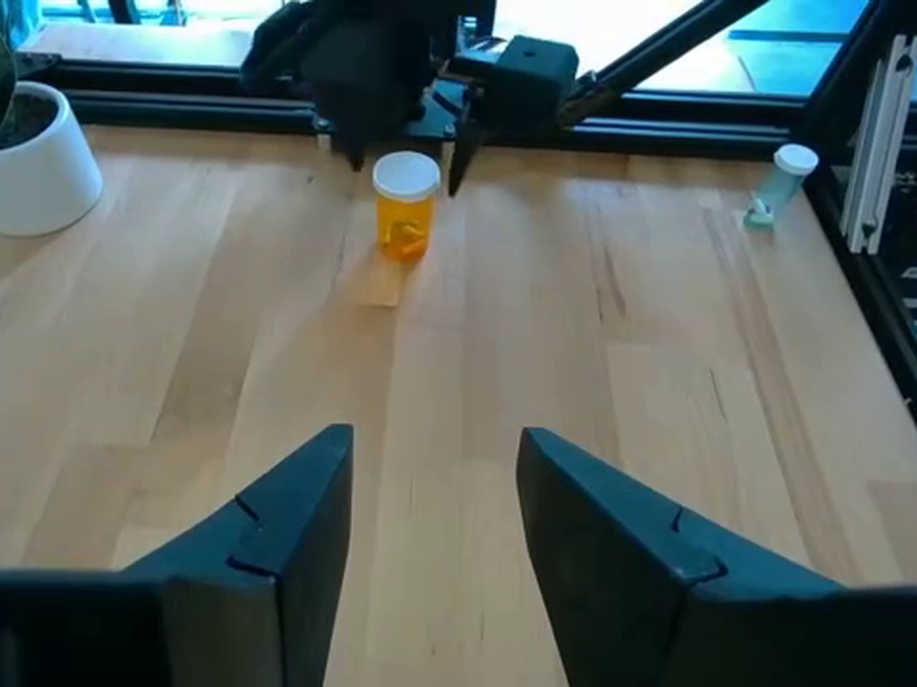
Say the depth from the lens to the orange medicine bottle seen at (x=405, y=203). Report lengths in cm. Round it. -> About 42 centimeters.
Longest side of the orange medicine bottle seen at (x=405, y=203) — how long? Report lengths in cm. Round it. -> around 8 centimeters
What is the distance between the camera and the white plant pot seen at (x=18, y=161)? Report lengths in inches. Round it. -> The white plant pot seen at (x=18, y=161) sits about 17 inches away.
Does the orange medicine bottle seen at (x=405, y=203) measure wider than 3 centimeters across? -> yes
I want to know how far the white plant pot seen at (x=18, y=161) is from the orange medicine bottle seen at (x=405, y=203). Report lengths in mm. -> Around 278 millimeters, point to point.
